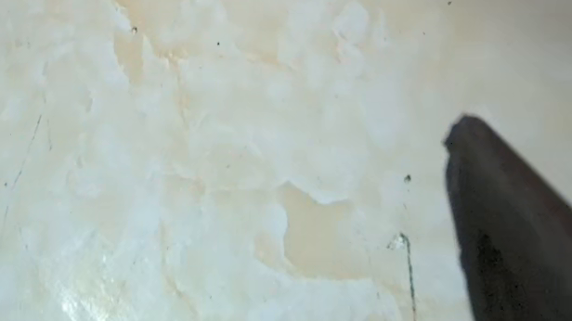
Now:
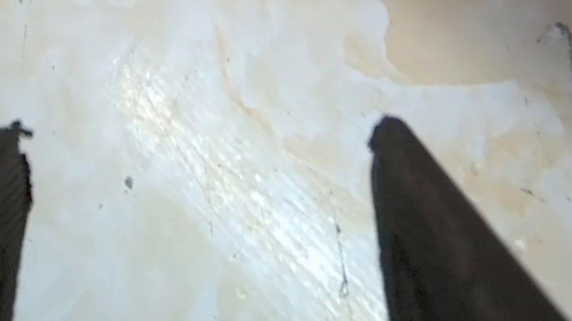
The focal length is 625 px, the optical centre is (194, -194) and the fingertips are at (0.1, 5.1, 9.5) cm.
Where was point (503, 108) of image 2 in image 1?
[362, 300]
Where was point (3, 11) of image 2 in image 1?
out of view
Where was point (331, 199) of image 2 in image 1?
out of view
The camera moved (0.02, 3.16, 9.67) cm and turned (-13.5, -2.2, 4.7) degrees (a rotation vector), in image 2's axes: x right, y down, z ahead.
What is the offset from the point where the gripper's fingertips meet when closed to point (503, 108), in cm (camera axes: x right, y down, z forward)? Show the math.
In image 1: (362, 300)
Lens distortion: small
Without the rotation = (362, 300) rotated by (13.5, 2.2, -4.7) degrees = (393, 85)
Shift in x = 393 - 503 = -110 px
Pixels from centre = 393 - 194 = 199 px
Depth = (focal length × move right - pixels from centre × move ahead) / shift = (625 × 0.02 - 199 × 9.67) / (-110) = (12.5 - 1924.33) / (-110) = -1911.83 / (-110) = 17.4 cm
Right of the camera ≈ 8.6 cm
Down from the camera ≈ 7.9 cm
Offset = (right, down, depth) - fingertips = (8.6, 7.9, 17.4) - (0.1, 5.1, 9.5) = (8.5, 2.8, 7.9) cm
Between the fingers? no
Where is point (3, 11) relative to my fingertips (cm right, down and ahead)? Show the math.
In image 1: out of view, so can't triangulate
Depth ≈ 25.7 cm
Right of the camera ≈ -7.8 cm
Down from the camera ≈ 7.9 cm
Offset = (right, down, depth) - fingertips = (-7.8, 7.9, 25.7) - (0.1, 5.1, 9.5) = (-7.9, 2.8, 16.2) cm
Between the fingers? no
